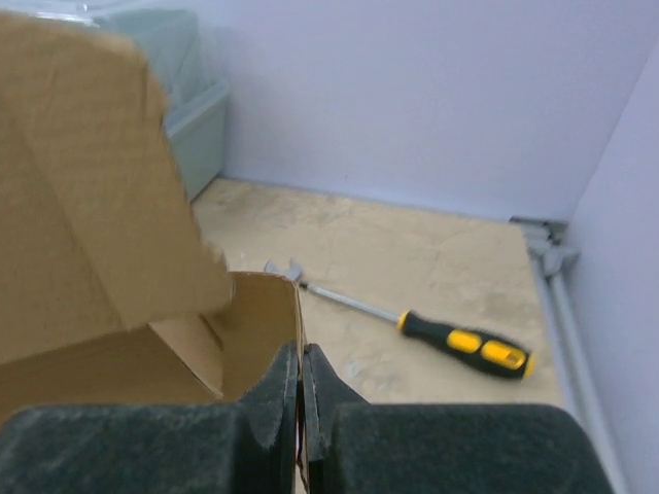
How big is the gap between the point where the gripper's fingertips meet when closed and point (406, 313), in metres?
0.239

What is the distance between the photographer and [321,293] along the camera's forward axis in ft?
1.337

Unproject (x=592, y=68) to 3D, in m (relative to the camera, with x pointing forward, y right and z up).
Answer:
(0.455, 0.260, 0.177)

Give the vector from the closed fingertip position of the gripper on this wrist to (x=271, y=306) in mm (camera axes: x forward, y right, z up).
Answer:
(18, -12, 6)

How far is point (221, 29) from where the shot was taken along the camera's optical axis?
0.505m

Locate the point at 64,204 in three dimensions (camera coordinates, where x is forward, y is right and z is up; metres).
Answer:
(0.094, -0.058, 0.009)

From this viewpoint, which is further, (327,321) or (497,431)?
(327,321)

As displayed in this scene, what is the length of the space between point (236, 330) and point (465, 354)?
0.229 metres

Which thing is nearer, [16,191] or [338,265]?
[16,191]

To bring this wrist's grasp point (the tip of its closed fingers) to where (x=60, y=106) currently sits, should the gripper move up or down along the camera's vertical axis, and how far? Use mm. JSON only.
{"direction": "up", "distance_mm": 57}

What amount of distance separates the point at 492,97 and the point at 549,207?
15.4 cm

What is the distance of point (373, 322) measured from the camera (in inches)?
15.25

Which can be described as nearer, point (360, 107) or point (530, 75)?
point (530, 75)

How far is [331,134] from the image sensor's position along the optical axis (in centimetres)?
55.4

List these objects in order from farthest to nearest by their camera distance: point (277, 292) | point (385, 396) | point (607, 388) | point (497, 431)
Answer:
point (607, 388) → point (385, 396) → point (277, 292) → point (497, 431)

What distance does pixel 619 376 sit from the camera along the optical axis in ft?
1.192

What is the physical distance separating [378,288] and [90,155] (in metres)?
0.351

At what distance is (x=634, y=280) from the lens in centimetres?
37.4

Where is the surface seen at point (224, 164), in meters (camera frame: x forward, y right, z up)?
(0.601, -0.142, 0.112)

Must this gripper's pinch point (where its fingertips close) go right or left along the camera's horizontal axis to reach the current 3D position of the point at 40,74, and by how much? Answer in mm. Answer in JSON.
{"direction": "left", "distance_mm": 47}

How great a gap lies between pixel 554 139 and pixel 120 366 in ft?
1.659

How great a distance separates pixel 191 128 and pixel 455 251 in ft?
1.004

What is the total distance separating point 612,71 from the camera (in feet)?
1.481

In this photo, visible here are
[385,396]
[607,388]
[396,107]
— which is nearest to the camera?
[385,396]

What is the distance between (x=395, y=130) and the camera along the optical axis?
0.534m

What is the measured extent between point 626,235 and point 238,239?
364 mm

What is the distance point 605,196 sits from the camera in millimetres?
461
